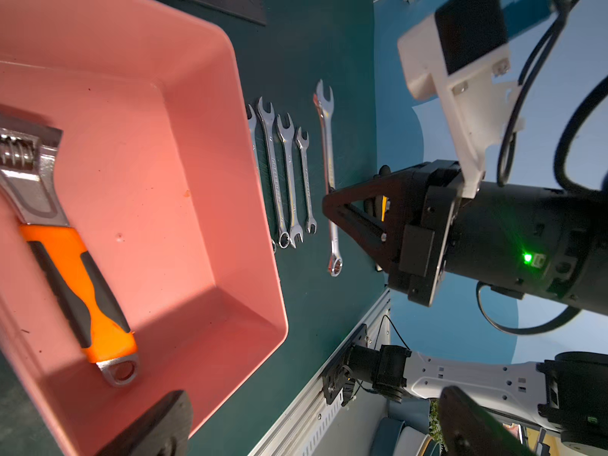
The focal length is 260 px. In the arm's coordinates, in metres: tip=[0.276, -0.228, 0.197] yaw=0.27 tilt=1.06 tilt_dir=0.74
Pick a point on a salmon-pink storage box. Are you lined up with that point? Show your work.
Salmon-pink storage box: at (121, 72)
Where the gripper would land if lowered vertically: (119, 302)
Offset right in the picture ≈ 0.008 m
Offset up in the picture ≈ 0.156 m
Picture right, in the arm's axes = (cos(yaw), sin(yaw)) = (cos(0.27), sin(0.27)) = (0.964, 0.267)
Picture up, in the arm's axes = (-sin(yaw), cos(yaw)) = (-0.267, 0.964)
Move = offset right · picture right + offset up · picture up = 0.008 · (0.964, 0.267) + 0.156 · (-0.267, 0.964) = (-0.034, 0.153) m
New position = tip + move = (0.276, -0.228) + (-0.034, 0.153) = (0.242, -0.075) m
Length of the move = √((-0.034)² + 0.153²) = 0.157 m
Lined up (within 0.02 m)? 0.157 ≥ 0.02, so no
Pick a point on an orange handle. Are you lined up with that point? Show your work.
Orange handle: at (91, 309)
Where the gripper would land if lowered vertically: (119, 302)
Offset right in the picture ≈ -0.016 m
Offset up in the picture ≈ 0.000 m
Picture right, in the arm's axes = (cos(yaw), sin(yaw)) = (cos(0.27), sin(0.27)) = (0.964, 0.267)
Picture up, in the arm's axes = (-sin(yaw), cos(yaw)) = (-0.267, 0.964)
Move = offset right · picture right + offset up · picture up = -0.016 · (0.964, 0.267) + 0.000 · (-0.267, 0.964) = (-0.015, -0.004) m
New position = tip + move = (0.276, -0.228) + (-0.015, -0.004) = (0.261, -0.232) m
Length of the move = √((-0.015)² + (-0.004)²) = 0.016 m
Lined up (within 0.02 m)? 0.016 < 0.02, so yes
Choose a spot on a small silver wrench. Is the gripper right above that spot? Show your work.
Small silver wrench: at (301, 141)
Where the gripper would land if lowered vertically: (119, 302)
Offset right in the picture ≈ 0.232 m
Offset up in the picture ≈ 0.163 m
Picture right, in the arm's axes = (cos(yaw), sin(yaw)) = (cos(0.27), sin(0.27)) = (0.964, 0.267)
Picture up, in the arm's axes = (-sin(yaw), cos(yaw)) = (-0.267, 0.964)
Move = offset right · picture right + offset up · picture up = 0.232 · (0.964, 0.267) + 0.163 · (-0.267, 0.964) = (0.180, 0.219) m
New position = tip + move = (0.276, -0.228) + (0.180, 0.219) = (0.456, -0.009) m
Length of the move = √(0.180² + 0.219²) = 0.283 m
Lined up (within 0.02 m)? 0.283 ≥ 0.02, so no
